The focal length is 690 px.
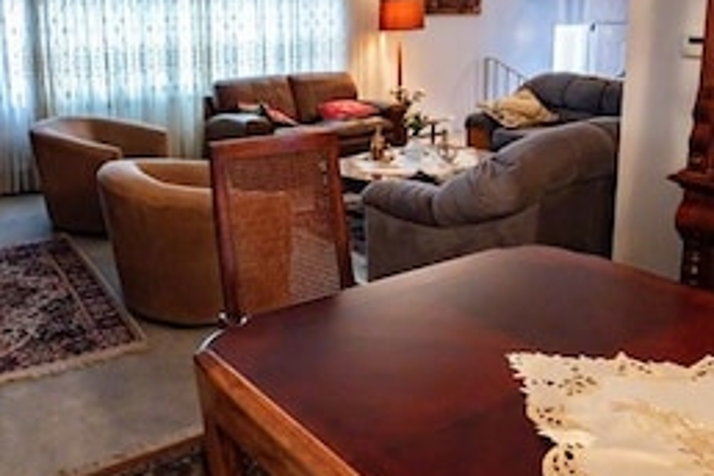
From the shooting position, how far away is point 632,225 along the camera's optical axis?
122 inches

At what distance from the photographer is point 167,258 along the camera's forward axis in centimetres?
295

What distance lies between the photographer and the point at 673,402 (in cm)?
120

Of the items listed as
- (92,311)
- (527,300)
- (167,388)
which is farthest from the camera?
(92,311)

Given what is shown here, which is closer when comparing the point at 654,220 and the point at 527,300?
the point at 527,300

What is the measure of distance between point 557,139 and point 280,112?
322 cm

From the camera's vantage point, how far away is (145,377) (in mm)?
2685

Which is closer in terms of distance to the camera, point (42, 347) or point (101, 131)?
point (42, 347)

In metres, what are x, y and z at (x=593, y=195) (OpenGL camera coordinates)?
(1.03, 0.22, -3.24)

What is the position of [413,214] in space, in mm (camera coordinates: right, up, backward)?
(223, 125, -3051)

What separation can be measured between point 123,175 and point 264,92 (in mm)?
2852

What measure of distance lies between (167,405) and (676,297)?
5.57 feet

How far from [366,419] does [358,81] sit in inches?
234

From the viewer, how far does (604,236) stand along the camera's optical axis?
137 inches

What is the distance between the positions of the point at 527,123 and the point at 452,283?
487cm

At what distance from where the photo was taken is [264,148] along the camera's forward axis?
167cm

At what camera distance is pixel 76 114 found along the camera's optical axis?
16.8 ft

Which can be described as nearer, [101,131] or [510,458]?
[510,458]

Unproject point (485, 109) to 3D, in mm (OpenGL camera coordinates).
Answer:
(1120, 1201, -6306)

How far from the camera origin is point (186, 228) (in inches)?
113

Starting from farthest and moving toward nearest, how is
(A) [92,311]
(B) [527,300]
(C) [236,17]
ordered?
(C) [236,17] > (A) [92,311] > (B) [527,300]

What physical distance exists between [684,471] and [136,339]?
235 centimetres

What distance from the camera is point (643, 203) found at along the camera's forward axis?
118 inches
